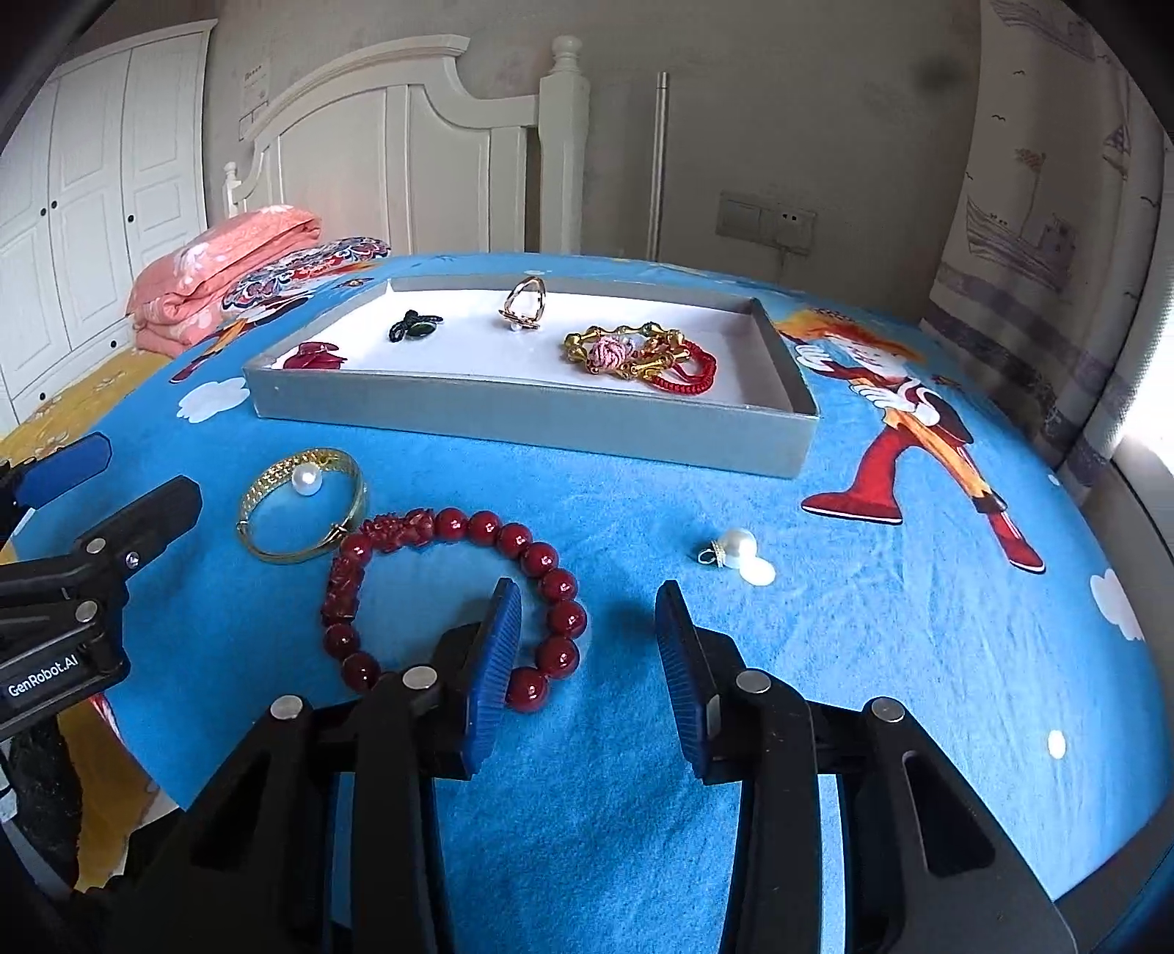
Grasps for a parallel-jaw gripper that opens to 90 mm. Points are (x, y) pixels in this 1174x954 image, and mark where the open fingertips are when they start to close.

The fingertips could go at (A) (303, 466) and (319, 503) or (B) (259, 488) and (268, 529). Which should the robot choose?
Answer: A

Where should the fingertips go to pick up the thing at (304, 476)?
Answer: [[285, 479], [338, 487]]

